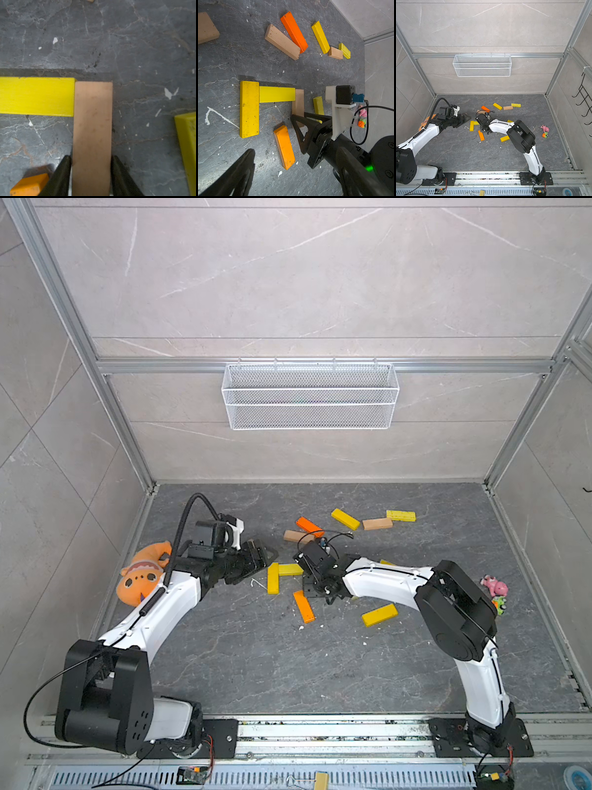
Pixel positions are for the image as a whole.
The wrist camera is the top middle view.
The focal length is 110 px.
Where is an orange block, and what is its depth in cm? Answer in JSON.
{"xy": [285, 146], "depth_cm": 23.7}
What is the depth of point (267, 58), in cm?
22.9
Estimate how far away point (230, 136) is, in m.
0.18
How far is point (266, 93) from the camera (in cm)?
20.9
